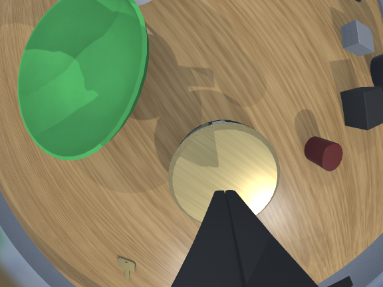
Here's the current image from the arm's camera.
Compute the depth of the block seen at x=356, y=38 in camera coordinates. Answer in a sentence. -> The camera sees the block seen at x=356, y=38 at a depth of 9.3 cm.
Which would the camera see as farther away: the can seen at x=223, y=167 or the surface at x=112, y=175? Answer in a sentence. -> For the can seen at x=223, y=167 versus the surface at x=112, y=175, the deeper object is the surface at x=112, y=175.
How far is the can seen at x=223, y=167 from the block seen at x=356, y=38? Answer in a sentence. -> The distance from the can seen at x=223, y=167 to the block seen at x=356, y=38 is 18.4 cm.
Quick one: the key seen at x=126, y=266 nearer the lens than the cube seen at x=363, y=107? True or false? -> False
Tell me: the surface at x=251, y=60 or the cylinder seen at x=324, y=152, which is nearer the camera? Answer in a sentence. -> Looking at the surface at x=251, y=60 and the cylinder seen at x=324, y=152, what sits nearer the lens is the cylinder seen at x=324, y=152.
